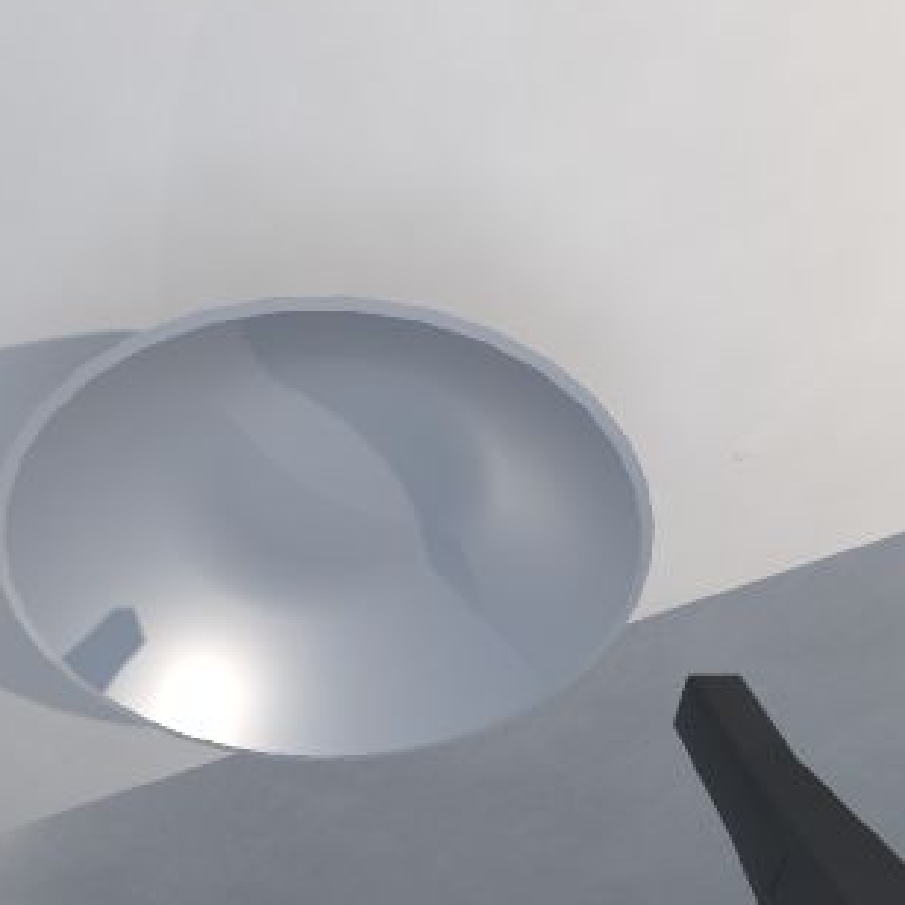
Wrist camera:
Aiming the tool tip at the surface at (89, 69) without moving forward requires 1.8 in left and 3.3 in up.
Moving straight along its axis, the tool tip reaches the level of the bowl located at (321, 527) after 3.9 in.
The fingertips would come level with the surface at (89, 69) after a forward move of 3.2 in.
